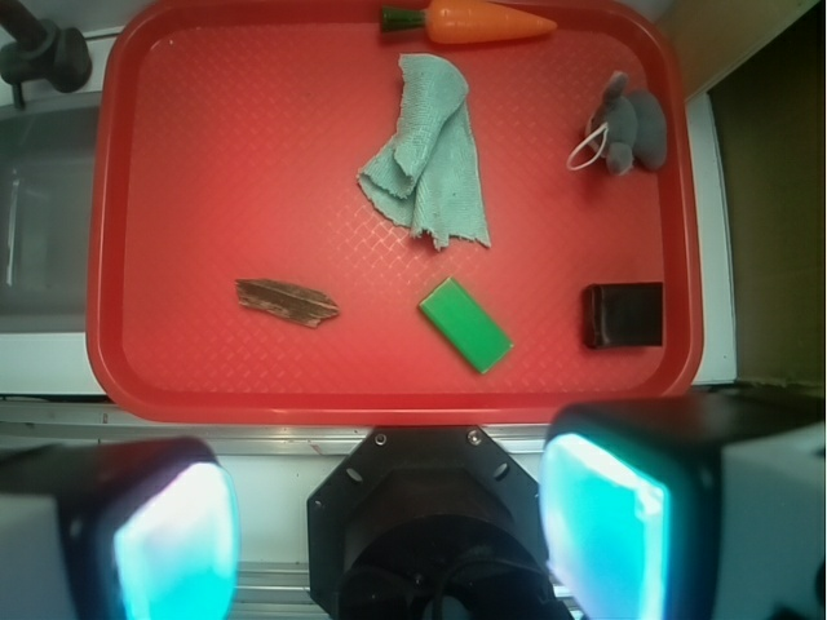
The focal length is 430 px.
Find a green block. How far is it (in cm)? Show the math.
Position in the image: (465, 324)
Edges: (434, 291), (498, 361)
Size in the image = sqrt((498 - 434)^2 + (361 - 291)^2) = 95 px
Actual size ≈ 6.3 cm
Distance from the camera = focal length * actual size / size in the image = 430 * 6.3 / 95 = 28.5 cm
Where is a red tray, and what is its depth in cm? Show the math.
Position in the image: (168, 156)
Edges: (93, 212), (693, 212)
Size in the image = 693 - 93 = 600 px
Actual size ≈ 42.0 cm
Distance from the camera = focal length * actual size / size in the image = 430 * 42.0 / 600 = 30.1 cm
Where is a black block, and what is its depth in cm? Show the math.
Position in the image: (623, 317)
Edges: (583, 317), (662, 314)
Size in the image = sqrt((662 - 583)^2 + (317 - 314)^2) = 79 px
Actual size ≈ 5.1 cm
Distance from the camera = focal length * actual size / size in the image = 430 * 5.1 / 79 = 27.8 cm
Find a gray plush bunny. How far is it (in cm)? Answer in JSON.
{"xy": [626, 124], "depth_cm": 26.3}
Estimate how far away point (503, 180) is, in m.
0.30
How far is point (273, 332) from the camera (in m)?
0.29
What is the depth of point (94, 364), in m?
0.28
